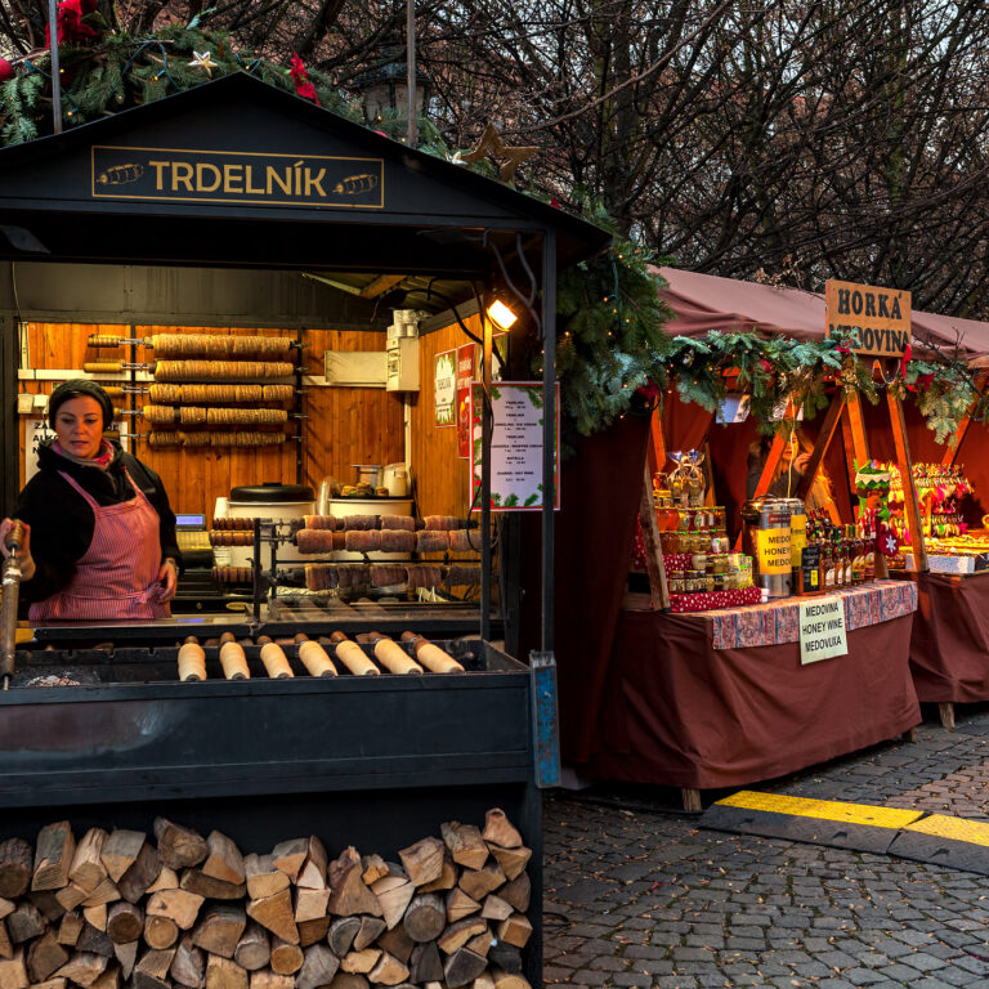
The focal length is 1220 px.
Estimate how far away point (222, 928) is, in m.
3.398
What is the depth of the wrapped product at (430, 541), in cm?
589.5
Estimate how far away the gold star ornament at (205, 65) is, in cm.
385.0
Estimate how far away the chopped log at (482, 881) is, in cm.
357.8
